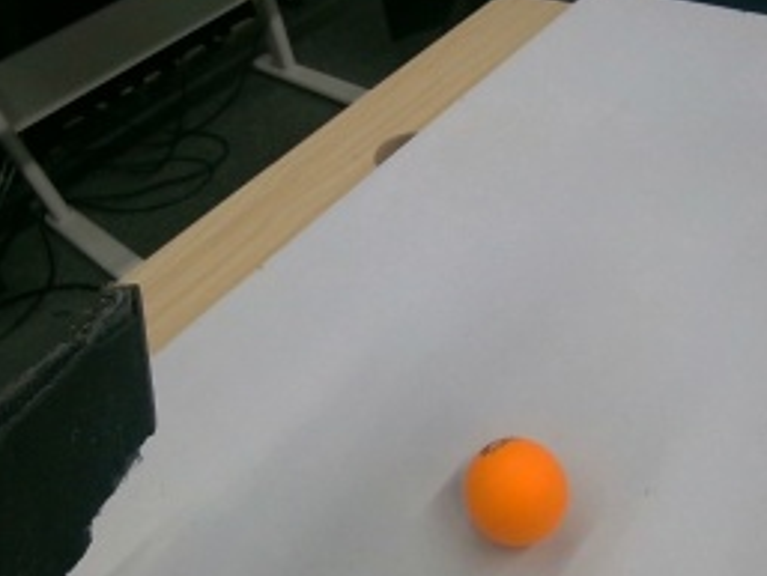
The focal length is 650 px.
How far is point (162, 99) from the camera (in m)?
1.935
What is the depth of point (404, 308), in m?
0.356
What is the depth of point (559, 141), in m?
0.429
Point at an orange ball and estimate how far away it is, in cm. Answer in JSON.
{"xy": [517, 479], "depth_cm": 24.2}
